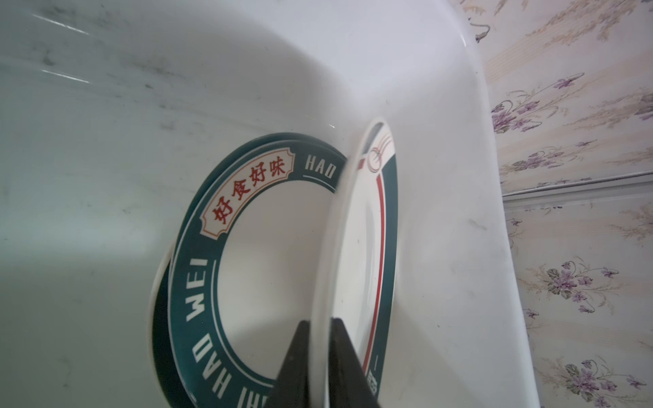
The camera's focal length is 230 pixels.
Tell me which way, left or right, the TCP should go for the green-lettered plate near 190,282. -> Left
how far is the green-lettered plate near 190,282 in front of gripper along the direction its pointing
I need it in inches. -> 1 in
